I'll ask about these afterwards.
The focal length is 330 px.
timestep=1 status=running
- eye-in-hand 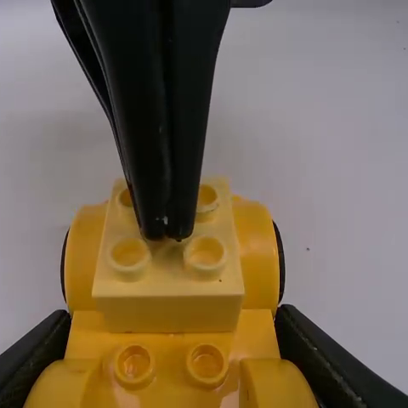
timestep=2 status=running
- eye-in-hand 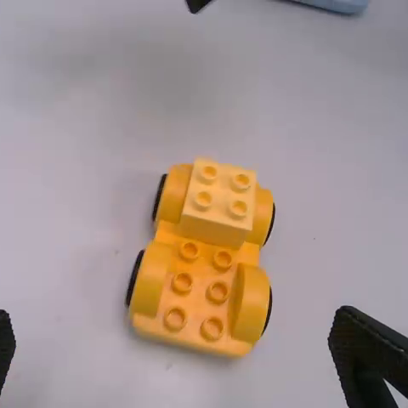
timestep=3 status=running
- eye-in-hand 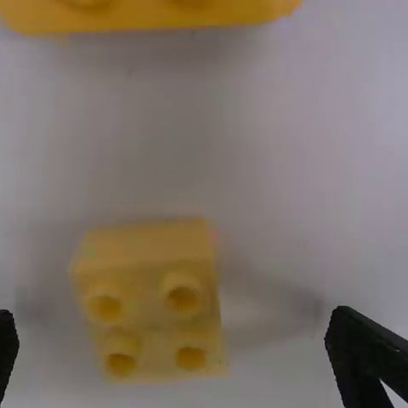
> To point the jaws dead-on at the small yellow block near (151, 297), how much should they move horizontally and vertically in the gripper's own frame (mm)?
5 millimetres left, 24 millimetres up
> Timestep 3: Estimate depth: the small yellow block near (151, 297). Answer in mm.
approximately 70 millimetres
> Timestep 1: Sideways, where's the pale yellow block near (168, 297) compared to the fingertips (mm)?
1 millimetre left
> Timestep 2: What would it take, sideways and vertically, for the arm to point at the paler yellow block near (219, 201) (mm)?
22 millimetres right, 8 millimetres up
